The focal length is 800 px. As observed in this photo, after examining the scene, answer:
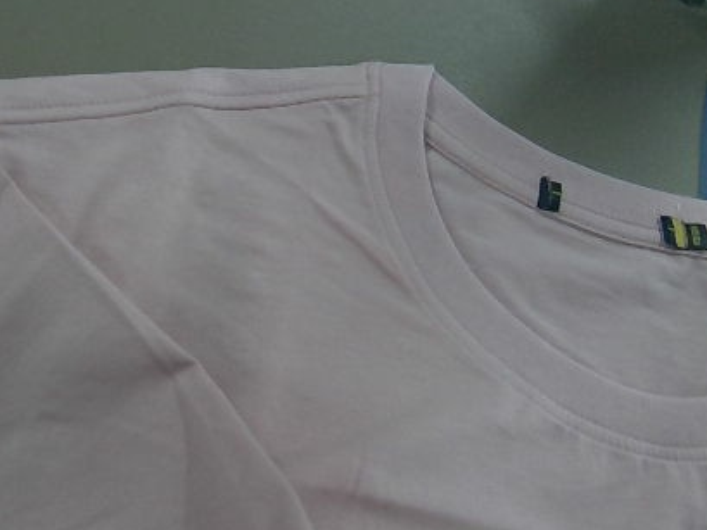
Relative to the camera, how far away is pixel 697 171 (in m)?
0.297

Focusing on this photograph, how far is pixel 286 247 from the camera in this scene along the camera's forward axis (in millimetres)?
237

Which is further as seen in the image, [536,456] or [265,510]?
[536,456]

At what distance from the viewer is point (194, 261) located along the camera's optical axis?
0.227 meters

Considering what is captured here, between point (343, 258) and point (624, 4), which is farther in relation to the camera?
point (624, 4)

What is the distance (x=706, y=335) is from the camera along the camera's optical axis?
0.898 ft

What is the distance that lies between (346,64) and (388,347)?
0.315ft

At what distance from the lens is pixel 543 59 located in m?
0.293

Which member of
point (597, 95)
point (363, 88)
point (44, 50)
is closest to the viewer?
point (44, 50)

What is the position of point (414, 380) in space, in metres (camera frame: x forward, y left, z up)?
(0.236, -0.017, -0.033)

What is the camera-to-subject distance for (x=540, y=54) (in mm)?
293

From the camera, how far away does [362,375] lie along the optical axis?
0.759 feet

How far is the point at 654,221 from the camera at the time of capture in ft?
0.928

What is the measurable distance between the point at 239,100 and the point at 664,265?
15.2 cm

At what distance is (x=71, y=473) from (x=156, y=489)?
0.85 inches

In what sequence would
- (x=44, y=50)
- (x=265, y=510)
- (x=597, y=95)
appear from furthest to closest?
1. (x=597, y=95)
2. (x=44, y=50)
3. (x=265, y=510)

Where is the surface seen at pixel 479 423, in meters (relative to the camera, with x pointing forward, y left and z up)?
(0.238, -0.036, -0.046)

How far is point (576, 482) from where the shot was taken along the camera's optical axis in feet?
0.791

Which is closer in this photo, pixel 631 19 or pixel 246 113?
pixel 246 113

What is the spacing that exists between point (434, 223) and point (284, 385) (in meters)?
0.072

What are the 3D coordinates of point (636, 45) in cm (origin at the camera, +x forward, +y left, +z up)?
(30.9, -10.6, 8.3)

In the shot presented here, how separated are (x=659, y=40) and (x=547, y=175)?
8.4 cm

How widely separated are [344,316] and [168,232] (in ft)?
0.186
